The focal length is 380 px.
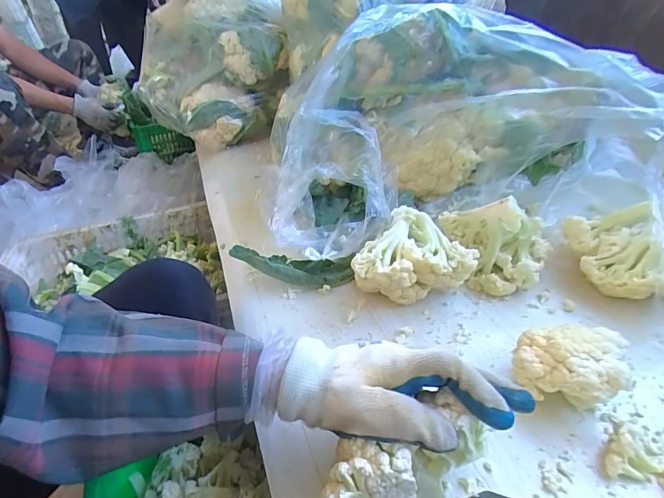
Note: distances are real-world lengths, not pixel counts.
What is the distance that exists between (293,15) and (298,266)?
58.0cm

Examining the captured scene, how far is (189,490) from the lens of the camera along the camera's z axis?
395mm

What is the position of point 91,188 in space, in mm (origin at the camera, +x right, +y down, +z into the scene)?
(-706, -176, 1066)

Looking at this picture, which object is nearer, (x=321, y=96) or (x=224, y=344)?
(x=224, y=344)

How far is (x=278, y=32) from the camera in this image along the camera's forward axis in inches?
33.21

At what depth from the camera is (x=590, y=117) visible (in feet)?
1.519

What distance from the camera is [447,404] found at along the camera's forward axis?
29.0cm

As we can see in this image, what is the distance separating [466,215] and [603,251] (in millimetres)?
155

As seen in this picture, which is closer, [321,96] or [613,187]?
[321,96]

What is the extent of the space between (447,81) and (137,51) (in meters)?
1.546

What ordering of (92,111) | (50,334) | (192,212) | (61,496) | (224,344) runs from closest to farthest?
(50,334) < (224,344) < (61,496) < (192,212) < (92,111)

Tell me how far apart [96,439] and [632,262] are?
0.553m

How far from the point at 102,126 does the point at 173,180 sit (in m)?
0.359

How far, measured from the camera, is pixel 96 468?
0.881 ft

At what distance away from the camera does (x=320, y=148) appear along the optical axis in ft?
1.601

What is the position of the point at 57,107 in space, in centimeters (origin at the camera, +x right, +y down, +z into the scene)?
(-89.8, -46.3, 118.3)

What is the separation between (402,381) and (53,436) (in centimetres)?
25.3

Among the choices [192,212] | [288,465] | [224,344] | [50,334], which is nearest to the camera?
[50,334]

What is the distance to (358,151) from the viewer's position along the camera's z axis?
19.86 inches

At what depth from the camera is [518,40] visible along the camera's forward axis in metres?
0.515

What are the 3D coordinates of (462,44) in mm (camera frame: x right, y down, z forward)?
(171, -271, 530)

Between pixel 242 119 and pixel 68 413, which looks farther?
pixel 242 119

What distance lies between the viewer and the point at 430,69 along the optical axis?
54.3 centimetres
